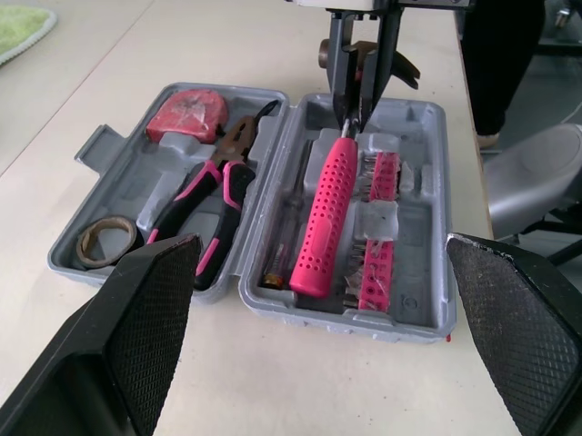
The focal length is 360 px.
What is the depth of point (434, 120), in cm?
28.3
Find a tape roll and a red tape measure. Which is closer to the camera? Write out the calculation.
Tape roll: pixel (105, 240), depth ≈ 24.6 cm
Red tape measure: pixel (186, 113), depth ≈ 30.2 cm
Compare the depths: 24.6 < 30.2
Closer to the camera: tape roll
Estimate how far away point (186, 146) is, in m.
0.28
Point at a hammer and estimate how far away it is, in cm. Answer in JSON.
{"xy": [326, 213], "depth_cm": 21.8}
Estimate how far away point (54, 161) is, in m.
0.31
